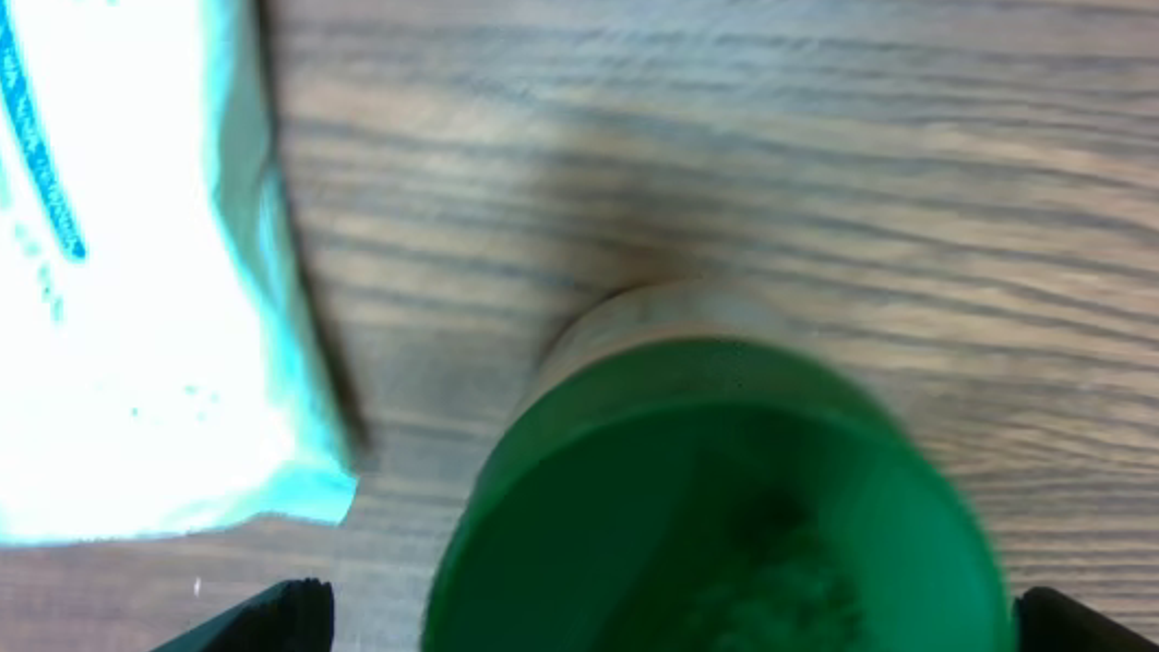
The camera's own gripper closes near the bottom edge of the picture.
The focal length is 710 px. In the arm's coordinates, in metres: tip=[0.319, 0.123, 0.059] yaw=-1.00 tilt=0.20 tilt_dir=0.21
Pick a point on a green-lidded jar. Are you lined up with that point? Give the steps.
Green-lidded jar: at (719, 594)
Where the gripper would land: (670, 621)
Error right in the image ≈ 0.004 m
Error up in the image ≈ 0.017 m
Image right, in the arm's axes = (cos(yaw), sin(yaw)) = (cos(-1.00), sin(-1.00)) = (0.540, -0.841)
Image up, in the arm's axes = (-sin(yaw), cos(yaw)) = (0.841, 0.540)
Move = error right × image right + error up × image up = 0.004 × (0.540, -0.841) + 0.017 × (0.841, 0.540) = (0.016, 0.006) m
New position = tip + move = (0.319, 0.123) + (0.016, 0.006) = (0.335, 0.129) m
Length of the move = √(0.016² + 0.006²) = 0.017 m
Lined up (within 0.02 m)? 0.017 < 0.02, so yes
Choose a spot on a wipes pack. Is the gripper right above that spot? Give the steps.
Wipes pack: at (162, 430)
Where the gripper would land: (670, 621)
Error right in the image ≈ -0.095 m
Error up in the image ≈ 0.011 m
Image right, in the arm's axes = (cos(yaw), sin(yaw)) = (cos(-1.00), sin(-1.00)) = (0.540, -0.841)
Image up, in the arm's axes = (-sin(yaw), cos(yaw)) = (0.841, 0.540)
Move = error right × image right + error up × image up = -0.095 × (0.540, -0.841) + 0.011 × (0.841, 0.540) = (-0.042, 0.086) m
New position = tip + move = (0.319, 0.123) + (-0.042, 0.086) = (0.277, 0.209) m
Length of the move = √((-0.042)² + 0.086²) = 0.096 m
Lined up (within 0.02 m)? 0.096 ≥ 0.02, so no
